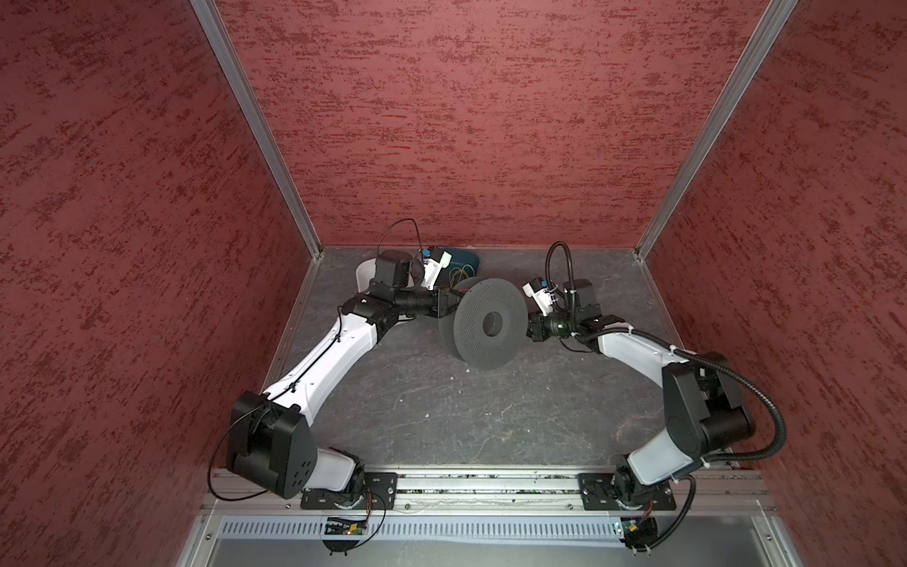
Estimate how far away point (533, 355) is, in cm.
97.5
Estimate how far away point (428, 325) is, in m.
1.036
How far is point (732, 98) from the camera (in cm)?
84.0
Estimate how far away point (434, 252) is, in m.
0.717
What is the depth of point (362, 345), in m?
0.551
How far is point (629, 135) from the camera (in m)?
0.934
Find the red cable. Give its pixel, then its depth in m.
(588, 390), 0.916 m
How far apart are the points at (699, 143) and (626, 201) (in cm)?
24.3
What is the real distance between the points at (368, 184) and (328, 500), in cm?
83.8
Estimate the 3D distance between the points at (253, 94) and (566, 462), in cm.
118.1
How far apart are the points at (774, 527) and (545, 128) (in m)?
1.055
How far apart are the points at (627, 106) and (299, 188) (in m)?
0.978
